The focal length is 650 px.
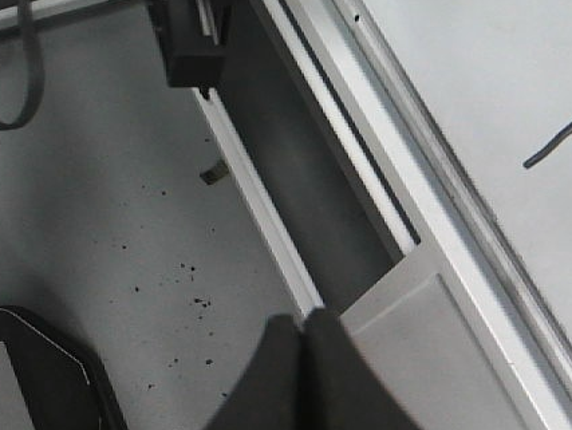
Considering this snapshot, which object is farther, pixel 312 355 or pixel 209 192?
pixel 209 192

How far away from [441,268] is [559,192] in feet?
0.398

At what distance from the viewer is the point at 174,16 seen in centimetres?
22.6

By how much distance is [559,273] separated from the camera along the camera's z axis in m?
0.278

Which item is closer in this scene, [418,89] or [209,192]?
[418,89]

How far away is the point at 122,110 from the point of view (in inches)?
49.14

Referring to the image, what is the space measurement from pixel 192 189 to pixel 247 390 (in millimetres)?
1140

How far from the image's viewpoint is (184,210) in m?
1.196

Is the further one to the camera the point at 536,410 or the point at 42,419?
the point at 42,419

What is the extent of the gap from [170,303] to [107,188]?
24.1 centimetres

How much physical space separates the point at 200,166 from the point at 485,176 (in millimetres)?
966

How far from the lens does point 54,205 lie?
1166 millimetres

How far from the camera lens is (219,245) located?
118.2 centimetres

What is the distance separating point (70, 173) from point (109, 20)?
0.336 meters

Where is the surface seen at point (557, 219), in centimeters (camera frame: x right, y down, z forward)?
(11.0, 0.2, 26.4)

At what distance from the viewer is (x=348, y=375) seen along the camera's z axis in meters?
0.089

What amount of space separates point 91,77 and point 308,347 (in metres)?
1.256

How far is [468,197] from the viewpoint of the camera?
31.7 centimetres

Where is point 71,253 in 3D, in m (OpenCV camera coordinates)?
(-0.365, 0.065, 1.139)

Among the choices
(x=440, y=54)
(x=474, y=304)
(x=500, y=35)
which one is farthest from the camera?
(x=474, y=304)

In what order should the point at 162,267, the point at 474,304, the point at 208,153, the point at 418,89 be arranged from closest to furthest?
1. the point at 418,89
2. the point at 474,304
3. the point at 162,267
4. the point at 208,153

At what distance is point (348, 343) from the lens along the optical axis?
9.9 centimetres

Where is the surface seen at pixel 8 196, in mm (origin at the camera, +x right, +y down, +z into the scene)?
(-480, -33, 1160)
